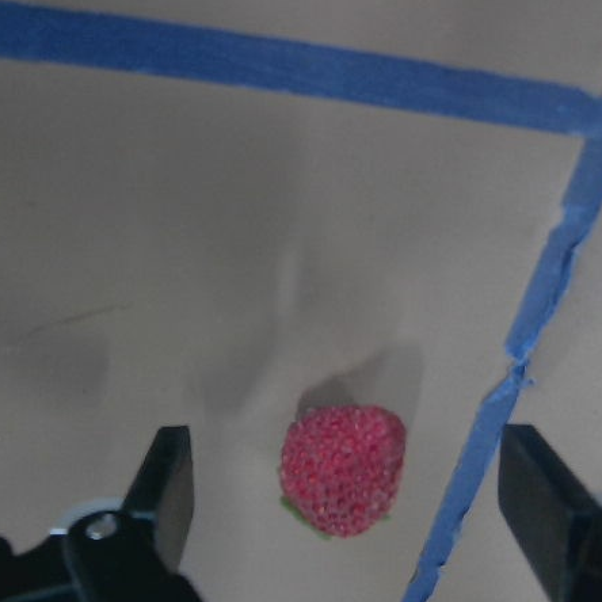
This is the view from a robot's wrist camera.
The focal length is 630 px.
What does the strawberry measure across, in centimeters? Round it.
Roughly 3 centimetres

